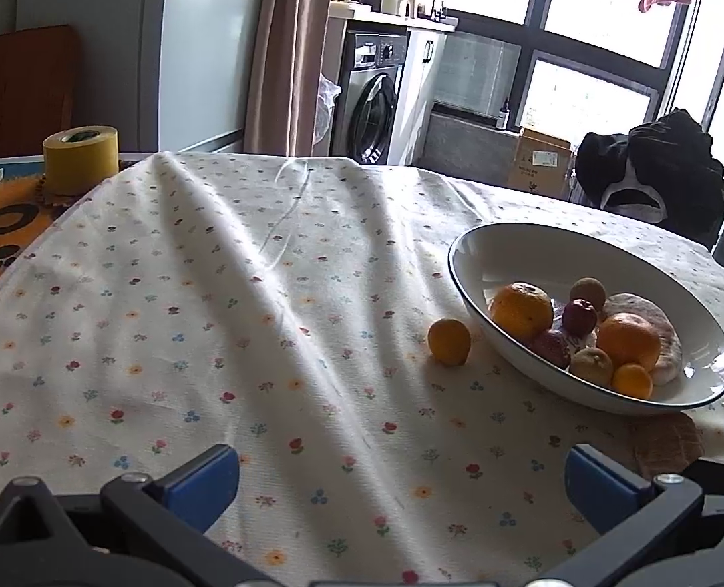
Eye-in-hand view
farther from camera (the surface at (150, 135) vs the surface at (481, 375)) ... the surface at (150, 135)
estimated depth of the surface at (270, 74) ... 116.8 centimetres
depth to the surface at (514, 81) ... 265.1 centimetres
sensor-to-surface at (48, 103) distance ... 80.7 centimetres
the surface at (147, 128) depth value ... 90.6 centimetres
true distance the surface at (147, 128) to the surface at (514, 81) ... 237.2 centimetres
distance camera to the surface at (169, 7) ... 79.3 centimetres
